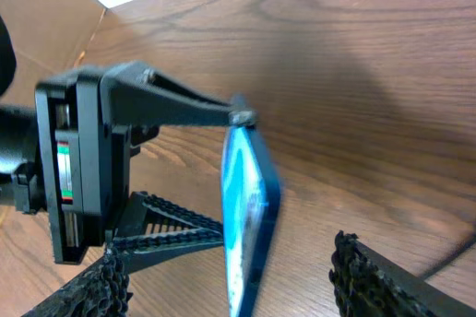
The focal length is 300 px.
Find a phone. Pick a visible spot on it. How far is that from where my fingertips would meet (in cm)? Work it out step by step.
Where the fingertips would meet: at (217, 274), depth ≈ 9.5 cm
Phone: at (251, 187), depth ≈ 11.8 cm
Ahead = object depth - fingertip depth = 11.8 - 9.5 = 2.3 cm
Right of the fingertips ≈ 1.3 cm
Down from the fingertips ≈ -2.6 cm
Total distance = √(ahead² + right² + down²) = √(2.3² + 1.3² + (-2.6)²) = 3.7 cm
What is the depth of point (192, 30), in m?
0.503
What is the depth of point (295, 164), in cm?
30.3
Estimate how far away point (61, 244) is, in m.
0.155
